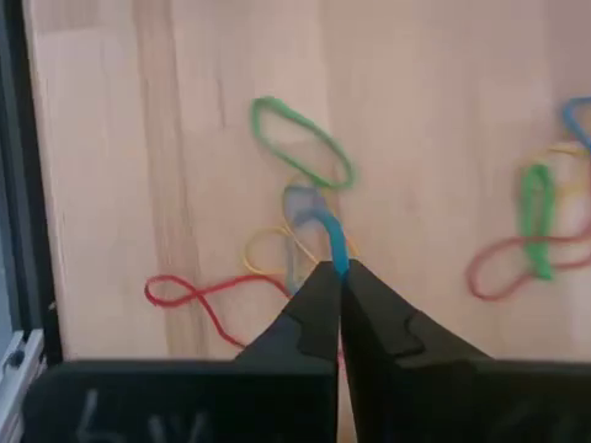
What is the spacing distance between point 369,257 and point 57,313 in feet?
0.67

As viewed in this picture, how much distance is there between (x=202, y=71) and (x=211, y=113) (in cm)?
2.7

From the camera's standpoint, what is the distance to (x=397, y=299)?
83 mm

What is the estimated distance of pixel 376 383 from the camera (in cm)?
7.2

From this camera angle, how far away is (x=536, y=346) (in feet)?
0.83

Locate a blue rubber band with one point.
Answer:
[324,234]

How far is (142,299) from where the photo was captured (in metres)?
0.25

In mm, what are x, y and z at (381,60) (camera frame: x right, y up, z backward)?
(54, 101, -250)

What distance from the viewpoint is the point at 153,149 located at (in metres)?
0.25

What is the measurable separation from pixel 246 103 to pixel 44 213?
0.15 meters

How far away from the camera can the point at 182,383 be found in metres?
0.03

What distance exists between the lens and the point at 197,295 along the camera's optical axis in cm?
25.4

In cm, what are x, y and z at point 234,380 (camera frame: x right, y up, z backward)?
(-0.5, -1.4, -3.5)

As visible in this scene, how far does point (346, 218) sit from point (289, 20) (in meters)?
0.13

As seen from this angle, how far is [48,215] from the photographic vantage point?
0.834 ft
